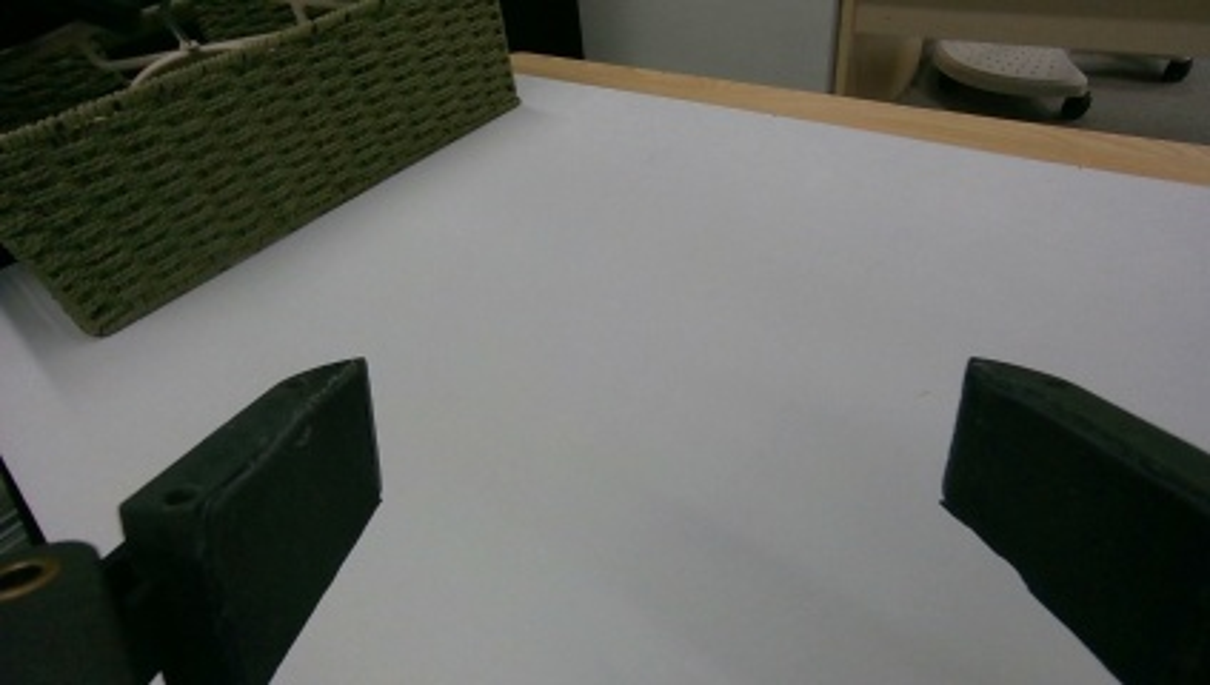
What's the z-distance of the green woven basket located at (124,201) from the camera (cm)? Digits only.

36.6

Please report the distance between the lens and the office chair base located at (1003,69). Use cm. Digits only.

156.3

